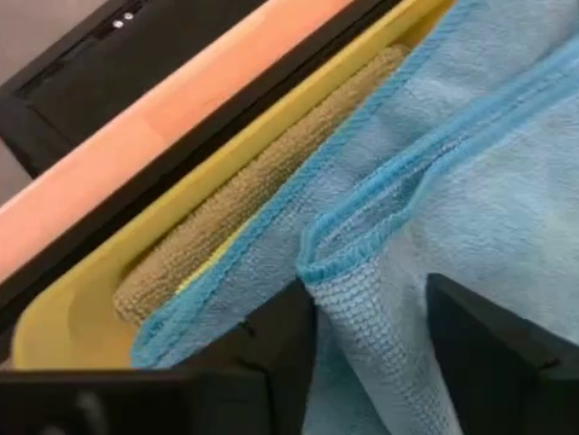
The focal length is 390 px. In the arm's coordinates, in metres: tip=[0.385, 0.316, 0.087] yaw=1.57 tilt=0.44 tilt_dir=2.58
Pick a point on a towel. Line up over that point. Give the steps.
Towel: at (547, 201)
Going straight down, the gripper lands at: (373, 289)
Offset right in the picture ≈ 0.058 m
Offset up in the picture ≈ 0.026 m
Picture right, in the arm's axes = (cos(yaw), sin(yaw)) = (cos(1.57), sin(1.57)) = (0.001, 1.000)
Picture up, in the arm's axes = (-sin(yaw), cos(yaw)) = (-1.000, 0.001)
Move = offset right × picture right + offset up × picture up = 0.058 × (0.001, 1.000) + 0.026 × (-1.000, 0.001) = (-0.026, 0.058) m
Target = tip + move = (0.385, 0.316) + (-0.026, 0.058) = (0.359, 0.374) m
Distance to move = √((-0.026)² + 0.058²) = 0.064 m
Lined up already (within 0.02 m)? 0.064 ≥ 0.02, so no
